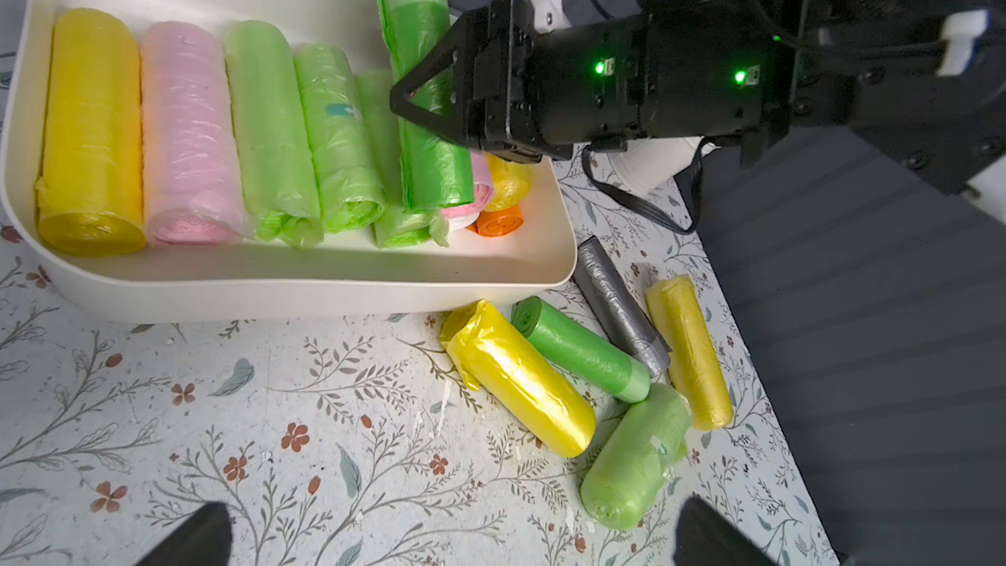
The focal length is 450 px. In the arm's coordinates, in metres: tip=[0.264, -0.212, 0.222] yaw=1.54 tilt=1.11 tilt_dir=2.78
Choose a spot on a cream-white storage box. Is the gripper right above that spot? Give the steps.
Cream-white storage box: pixel (259, 285)
Going straight down, the gripper lands at: (243, 543)
Gap right in the picture ≈ -0.030 m, after correcting for the viewing angle (in raw pixels, the point is right of the landing spot)
Gap up in the picture ≈ 0.105 m
Picture right, in the arm's axes = (cos(yaw), sin(yaw)) = (cos(1.54), sin(1.54)) = (0.031, 1.000)
Picture up, in the arm's axes = (-sin(yaw), cos(yaw)) = (-1.000, 0.031)
Move = gap right × picture right + gap up × picture up = -0.030 × (0.031, 1.000) + 0.105 × (-1.000, 0.031) = (-0.106, -0.027) m
Goal = tip + move = (0.264, -0.212) + (-0.106, -0.027) = (0.158, -0.239) m
Length of the move = √((-0.106)² + (-0.027)²) = 0.109 m
Lined up (within 0.02 m)? 0.109 ≥ 0.02, so no
